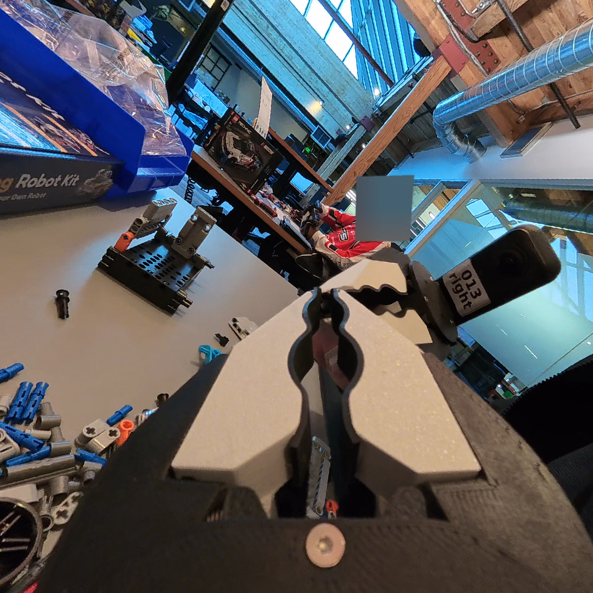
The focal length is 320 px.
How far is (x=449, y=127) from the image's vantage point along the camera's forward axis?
4.219m

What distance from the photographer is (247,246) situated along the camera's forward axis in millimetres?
3503

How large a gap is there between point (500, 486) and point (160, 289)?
1.008 ft

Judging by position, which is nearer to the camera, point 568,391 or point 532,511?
point 532,511

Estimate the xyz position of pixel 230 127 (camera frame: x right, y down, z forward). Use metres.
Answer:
(-0.333, -0.882, 1.815)

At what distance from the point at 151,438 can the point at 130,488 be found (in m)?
0.011

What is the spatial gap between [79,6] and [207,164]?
1549mm

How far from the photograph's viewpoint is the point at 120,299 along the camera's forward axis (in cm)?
29.0

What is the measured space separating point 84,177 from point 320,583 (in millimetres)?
392

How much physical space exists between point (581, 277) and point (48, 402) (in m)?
3.978

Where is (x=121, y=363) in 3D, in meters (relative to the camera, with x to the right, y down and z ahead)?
(-0.121, 0.049, 0.233)

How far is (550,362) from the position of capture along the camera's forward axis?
8.229ft

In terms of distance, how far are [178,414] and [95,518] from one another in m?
0.024

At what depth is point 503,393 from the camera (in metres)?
2.763

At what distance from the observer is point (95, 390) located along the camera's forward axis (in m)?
0.203

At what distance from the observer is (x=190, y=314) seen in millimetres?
344

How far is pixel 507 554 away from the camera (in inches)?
1.66

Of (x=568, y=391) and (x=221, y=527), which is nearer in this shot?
(x=221, y=527)

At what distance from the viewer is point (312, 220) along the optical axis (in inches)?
86.38

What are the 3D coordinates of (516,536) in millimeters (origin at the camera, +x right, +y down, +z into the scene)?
(37, 40, 46)
